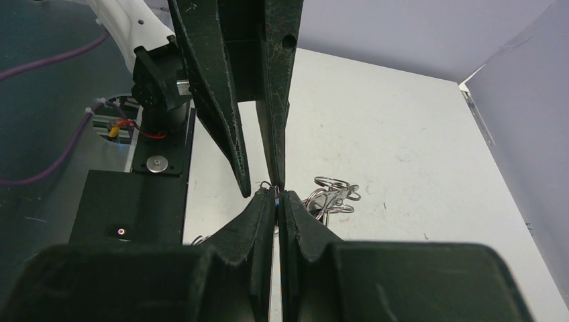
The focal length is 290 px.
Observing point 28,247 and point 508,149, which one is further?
point 508,149

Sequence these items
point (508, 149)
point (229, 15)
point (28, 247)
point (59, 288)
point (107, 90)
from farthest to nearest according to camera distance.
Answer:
1. point (508, 149)
2. point (107, 90)
3. point (28, 247)
4. point (229, 15)
5. point (59, 288)

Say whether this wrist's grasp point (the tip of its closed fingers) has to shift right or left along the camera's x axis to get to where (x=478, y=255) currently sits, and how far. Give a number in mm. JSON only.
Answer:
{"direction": "right", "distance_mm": 26}

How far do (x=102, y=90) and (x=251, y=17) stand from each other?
0.430 meters

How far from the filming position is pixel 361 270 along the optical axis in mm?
33

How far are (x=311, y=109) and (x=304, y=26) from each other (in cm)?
21.2

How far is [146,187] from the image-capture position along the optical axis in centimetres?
41.4

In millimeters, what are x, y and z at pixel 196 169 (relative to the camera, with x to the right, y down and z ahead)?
(-134, 14, 457)

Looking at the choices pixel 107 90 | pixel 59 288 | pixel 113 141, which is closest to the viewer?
pixel 59 288

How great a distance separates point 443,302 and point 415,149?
66.6 centimetres

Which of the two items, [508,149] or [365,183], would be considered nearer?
[365,183]

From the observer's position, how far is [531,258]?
1.902 feet

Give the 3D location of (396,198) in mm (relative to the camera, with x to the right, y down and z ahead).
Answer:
(217, 71, 550)

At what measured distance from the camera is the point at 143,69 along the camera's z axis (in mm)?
350

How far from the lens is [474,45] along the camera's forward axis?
0.736 metres

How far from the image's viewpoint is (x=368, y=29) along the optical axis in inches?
26.77

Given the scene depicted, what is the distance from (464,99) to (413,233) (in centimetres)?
49.2

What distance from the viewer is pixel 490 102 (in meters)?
0.781

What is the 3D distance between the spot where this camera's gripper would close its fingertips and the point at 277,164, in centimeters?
1.9

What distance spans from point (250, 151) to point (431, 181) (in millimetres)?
381

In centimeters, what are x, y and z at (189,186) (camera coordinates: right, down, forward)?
(-14.0, 3.9, 43.8)

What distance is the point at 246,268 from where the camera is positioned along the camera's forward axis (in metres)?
0.064

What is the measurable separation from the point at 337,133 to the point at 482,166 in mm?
380

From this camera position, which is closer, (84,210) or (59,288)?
(59,288)

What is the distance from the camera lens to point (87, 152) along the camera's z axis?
1.370ft

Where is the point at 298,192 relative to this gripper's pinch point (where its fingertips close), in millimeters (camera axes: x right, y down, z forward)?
(31, 35, 342)

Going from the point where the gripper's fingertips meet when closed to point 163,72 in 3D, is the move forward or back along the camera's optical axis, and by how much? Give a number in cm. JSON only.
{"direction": "forward", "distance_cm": 20.6}
